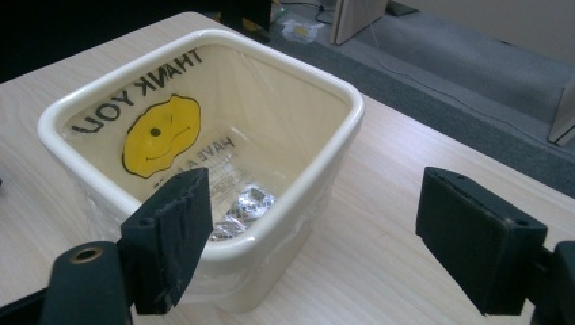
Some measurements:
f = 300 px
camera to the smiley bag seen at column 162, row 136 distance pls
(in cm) 25.5
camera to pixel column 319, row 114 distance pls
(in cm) 23.6
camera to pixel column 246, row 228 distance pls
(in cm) 28.8
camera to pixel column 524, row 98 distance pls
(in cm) 149.8
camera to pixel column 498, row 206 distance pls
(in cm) 7.0
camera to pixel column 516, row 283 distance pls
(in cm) 6.6
